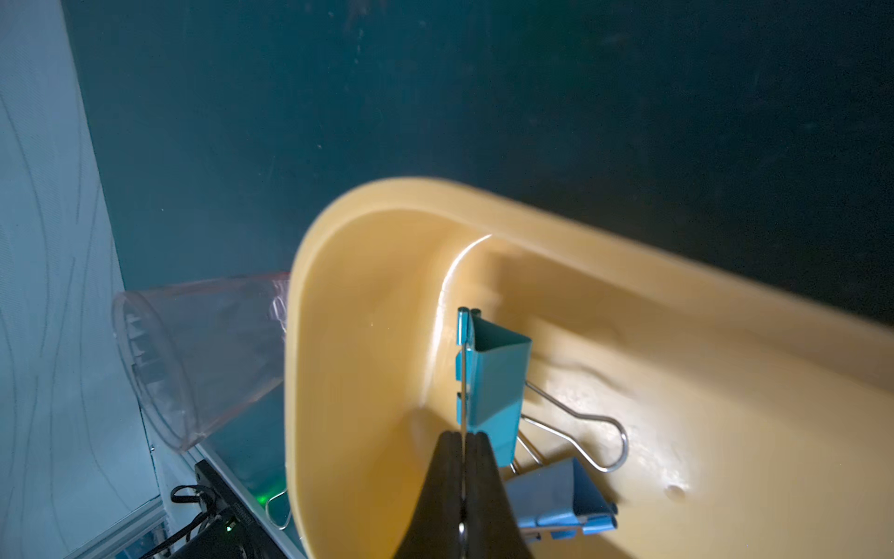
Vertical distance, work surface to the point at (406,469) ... 1.9 cm
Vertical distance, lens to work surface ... 11.7 cm
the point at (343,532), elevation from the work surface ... 5.4 cm
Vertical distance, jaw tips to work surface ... 4.8 cm
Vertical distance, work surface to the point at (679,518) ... 0.0 cm
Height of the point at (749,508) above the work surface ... 0.0 cm
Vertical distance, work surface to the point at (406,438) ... 1.6 cm
